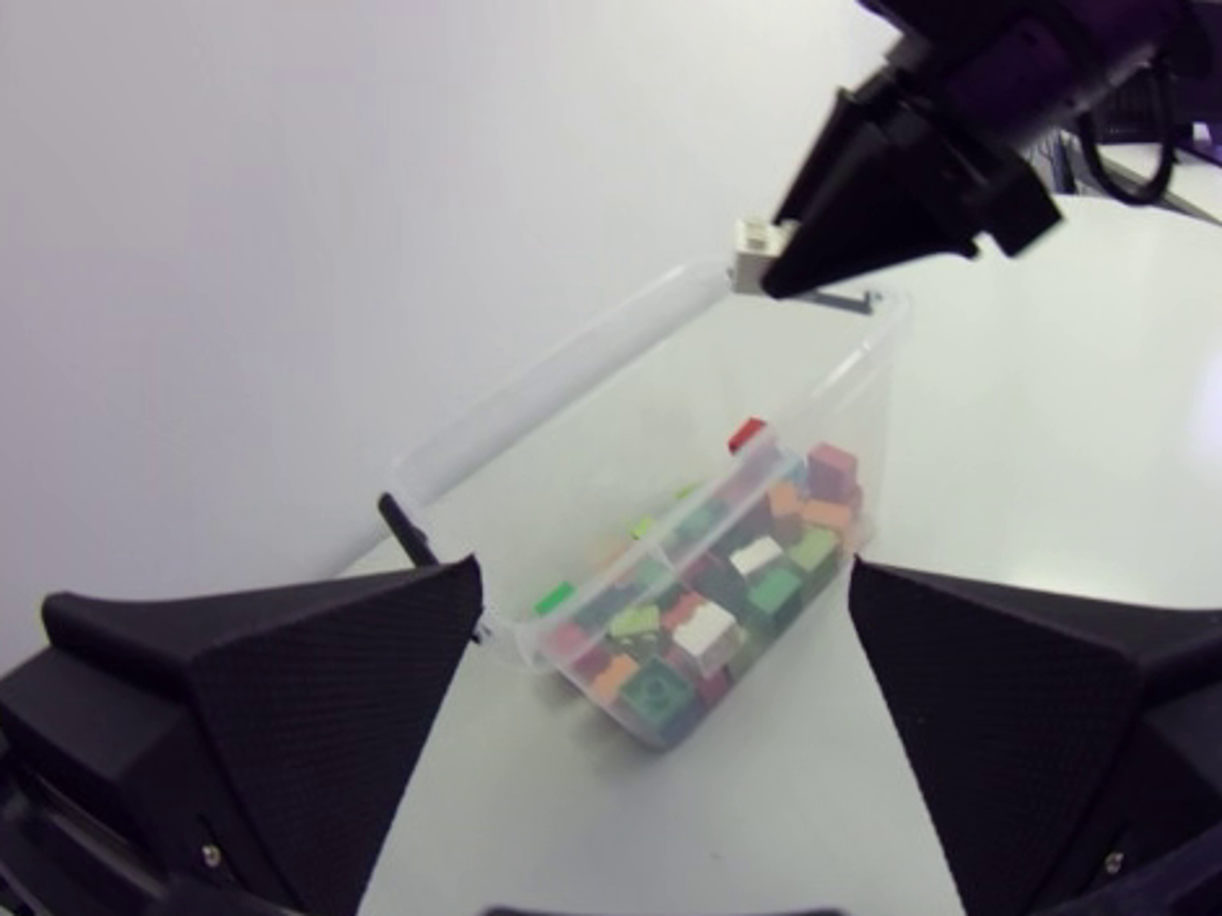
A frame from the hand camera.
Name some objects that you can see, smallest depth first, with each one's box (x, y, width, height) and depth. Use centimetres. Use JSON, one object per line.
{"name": "green toy block", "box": [610, 605, 52, 36], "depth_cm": 24.7}
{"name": "green toy block", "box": [620, 659, 78, 75], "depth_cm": 28.1}
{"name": "red toy block", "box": [807, 444, 52, 59], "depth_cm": 31.3}
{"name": "green toy block", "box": [747, 568, 57, 65], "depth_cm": 32.8}
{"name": "green toy block", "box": [786, 527, 52, 49], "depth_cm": 34.0}
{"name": "clear plastic box", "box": [394, 262, 514, 485], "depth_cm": 44.4}

